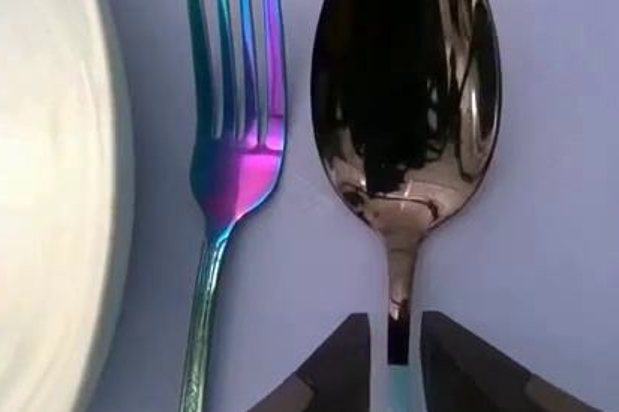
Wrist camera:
Q: Which appears later when sweeping across the photo from left to right, the shiny dark-bowled spoon at <403, 104> or the rainbow-tined fork at <233, 155>?
A: the shiny dark-bowled spoon
Q: From the camera's view, which of the two is not the leftmost: the rainbow-tined fork at <233, 155> or the shiny dark-bowled spoon at <403, 104>?
A: the shiny dark-bowled spoon
